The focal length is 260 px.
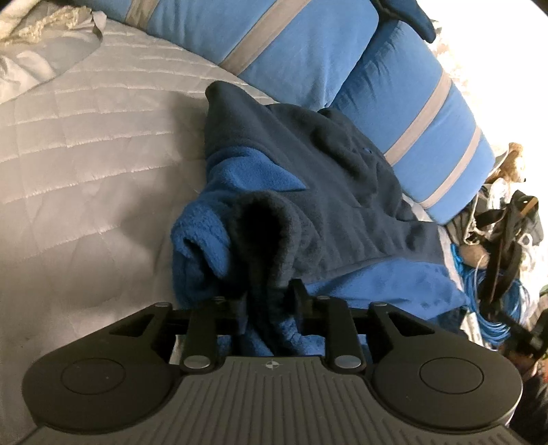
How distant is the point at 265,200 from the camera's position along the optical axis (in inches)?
5.08

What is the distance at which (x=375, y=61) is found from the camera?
0.389 meters

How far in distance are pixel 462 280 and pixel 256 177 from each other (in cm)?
76.4

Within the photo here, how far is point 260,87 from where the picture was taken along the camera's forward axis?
39.5cm

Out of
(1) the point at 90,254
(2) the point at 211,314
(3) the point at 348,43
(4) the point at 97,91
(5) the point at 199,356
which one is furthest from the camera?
(3) the point at 348,43

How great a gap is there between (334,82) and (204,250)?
0.424m

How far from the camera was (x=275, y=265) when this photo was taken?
125 mm

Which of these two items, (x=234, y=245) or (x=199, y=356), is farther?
(x=234, y=245)

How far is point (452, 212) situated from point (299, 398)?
2.715ft

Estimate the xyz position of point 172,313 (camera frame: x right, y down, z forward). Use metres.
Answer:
(-0.039, 0.032, 0.090)

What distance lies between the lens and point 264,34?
0.316m

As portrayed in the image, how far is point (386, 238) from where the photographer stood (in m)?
0.298

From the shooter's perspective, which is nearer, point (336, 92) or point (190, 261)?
point (190, 261)

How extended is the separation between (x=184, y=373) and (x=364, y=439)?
0.046m

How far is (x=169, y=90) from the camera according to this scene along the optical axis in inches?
10.13

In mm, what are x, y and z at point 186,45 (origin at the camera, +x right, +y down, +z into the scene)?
(-139, -301, 317)

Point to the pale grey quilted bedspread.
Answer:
(85, 164)

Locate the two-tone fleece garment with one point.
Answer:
[308, 191]

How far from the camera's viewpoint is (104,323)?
109 mm
